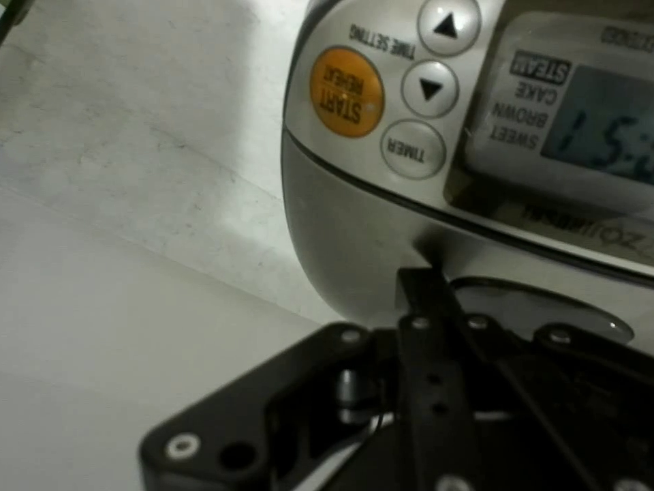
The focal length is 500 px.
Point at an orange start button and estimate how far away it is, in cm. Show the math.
Position in the image: (347, 92)
Endpoints: (346, 48), (346, 137)
Apparent span = 137 - 48 = 89 px
Actual span ≈ 2.5 cm
Depth = focal length × actual span / apparent span = 500 × 2.5 / 89 = 14.0 cm
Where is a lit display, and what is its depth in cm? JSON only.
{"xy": [644, 129], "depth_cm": 12.3}
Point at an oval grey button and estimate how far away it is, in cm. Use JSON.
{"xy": [541, 309], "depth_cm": 16.5}
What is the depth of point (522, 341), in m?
0.128
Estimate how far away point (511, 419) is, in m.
0.094
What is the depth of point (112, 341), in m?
0.644
